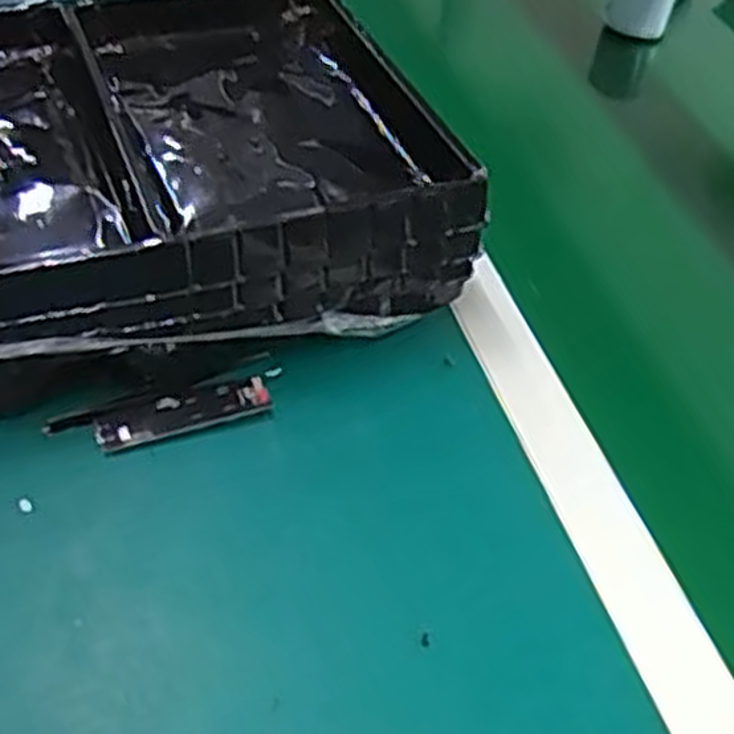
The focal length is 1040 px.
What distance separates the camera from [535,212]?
2172 mm

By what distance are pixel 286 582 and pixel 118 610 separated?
79 mm

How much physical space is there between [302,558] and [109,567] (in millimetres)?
92

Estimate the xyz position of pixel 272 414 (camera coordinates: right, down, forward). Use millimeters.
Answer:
(-52, 25, 567)

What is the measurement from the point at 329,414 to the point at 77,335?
0.14 metres

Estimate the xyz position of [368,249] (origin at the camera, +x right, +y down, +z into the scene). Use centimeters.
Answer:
(0.1, -6.5, 57.2)

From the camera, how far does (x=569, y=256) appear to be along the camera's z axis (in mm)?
2184

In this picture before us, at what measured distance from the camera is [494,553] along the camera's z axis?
0.53m

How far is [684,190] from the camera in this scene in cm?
189.3

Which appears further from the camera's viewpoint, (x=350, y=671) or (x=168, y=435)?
(x=168, y=435)

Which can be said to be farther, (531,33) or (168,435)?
(531,33)

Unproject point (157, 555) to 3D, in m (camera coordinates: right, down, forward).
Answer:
(-0.101, 0.090, 0.503)

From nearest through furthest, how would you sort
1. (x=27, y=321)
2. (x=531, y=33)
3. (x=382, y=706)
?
(x=382, y=706) → (x=27, y=321) → (x=531, y=33)

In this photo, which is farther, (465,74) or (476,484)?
(465,74)

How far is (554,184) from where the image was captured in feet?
6.93

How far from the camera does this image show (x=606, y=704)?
475 millimetres

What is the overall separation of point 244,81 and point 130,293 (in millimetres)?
253

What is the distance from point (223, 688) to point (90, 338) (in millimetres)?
191

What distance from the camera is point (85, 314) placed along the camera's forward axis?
526 millimetres

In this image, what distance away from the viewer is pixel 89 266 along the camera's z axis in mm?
520

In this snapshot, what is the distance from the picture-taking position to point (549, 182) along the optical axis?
2125mm

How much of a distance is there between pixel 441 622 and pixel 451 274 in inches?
8.15

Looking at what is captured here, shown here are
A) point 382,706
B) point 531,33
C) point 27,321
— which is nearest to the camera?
point 382,706
